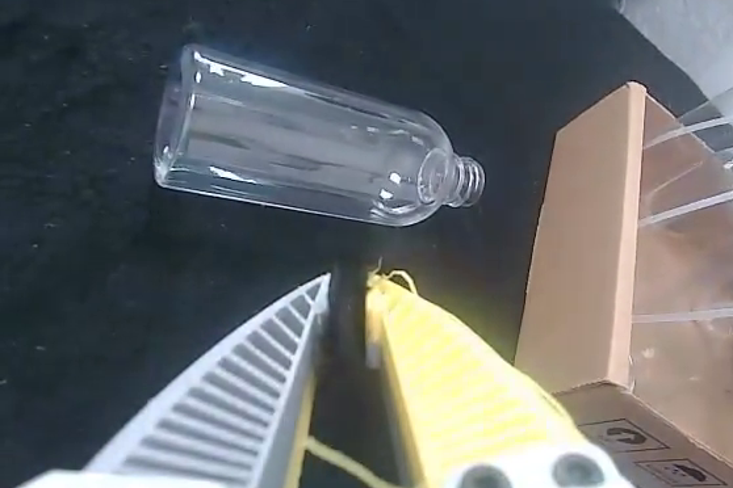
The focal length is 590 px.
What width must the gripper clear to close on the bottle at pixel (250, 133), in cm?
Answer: approx. 4.3 cm
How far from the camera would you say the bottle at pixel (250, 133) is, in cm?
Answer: approx. 17.6 cm
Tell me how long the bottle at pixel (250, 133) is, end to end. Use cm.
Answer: approx. 11.4 cm
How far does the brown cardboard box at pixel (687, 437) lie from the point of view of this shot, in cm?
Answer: approx. 19.2 cm
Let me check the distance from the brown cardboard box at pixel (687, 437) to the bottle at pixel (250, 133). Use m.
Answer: approx. 0.168 m
